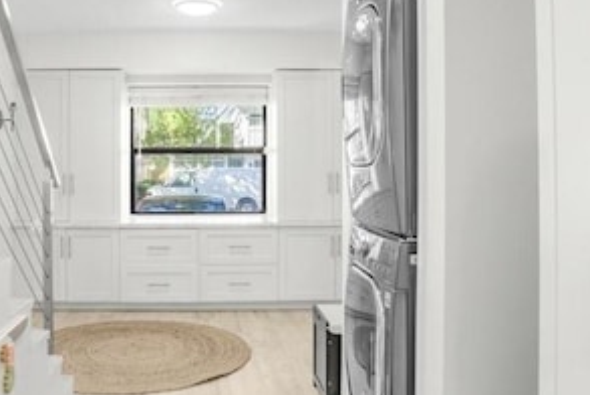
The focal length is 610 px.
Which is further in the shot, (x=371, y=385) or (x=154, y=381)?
(x=154, y=381)

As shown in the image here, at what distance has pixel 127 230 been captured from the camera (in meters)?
5.11

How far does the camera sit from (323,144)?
5.40 meters

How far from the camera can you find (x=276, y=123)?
17.5ft

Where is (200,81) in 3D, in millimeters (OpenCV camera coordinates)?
(-867, -1041, 5370)

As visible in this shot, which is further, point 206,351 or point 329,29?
point 329,29

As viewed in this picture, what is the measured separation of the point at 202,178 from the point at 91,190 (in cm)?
103

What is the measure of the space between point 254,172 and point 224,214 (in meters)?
0.49

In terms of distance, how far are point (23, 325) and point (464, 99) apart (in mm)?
1683

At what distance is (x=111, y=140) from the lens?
5.13 m

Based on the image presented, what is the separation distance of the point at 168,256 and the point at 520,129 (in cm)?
377

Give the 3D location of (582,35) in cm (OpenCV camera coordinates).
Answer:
(58, -33, 134)

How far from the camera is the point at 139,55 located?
17.1ft

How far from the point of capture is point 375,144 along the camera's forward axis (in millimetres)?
2237

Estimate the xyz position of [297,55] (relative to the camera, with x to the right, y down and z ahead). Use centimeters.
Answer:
(-1, -126, 540)

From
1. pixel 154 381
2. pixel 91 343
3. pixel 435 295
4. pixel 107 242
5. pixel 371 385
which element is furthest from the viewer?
pixel 107 242

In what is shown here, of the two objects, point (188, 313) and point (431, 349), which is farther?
point (188, 313)

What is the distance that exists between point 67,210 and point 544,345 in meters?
4.39

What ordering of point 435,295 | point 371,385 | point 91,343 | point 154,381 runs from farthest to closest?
1. point 91,343
2. point 154,381
3. point 371,385
4. point 435,295

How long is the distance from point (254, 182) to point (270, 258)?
793 mm

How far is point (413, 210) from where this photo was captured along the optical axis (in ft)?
6.73

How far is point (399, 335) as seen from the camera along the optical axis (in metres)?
2.10

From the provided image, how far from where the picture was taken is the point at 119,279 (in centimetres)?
510
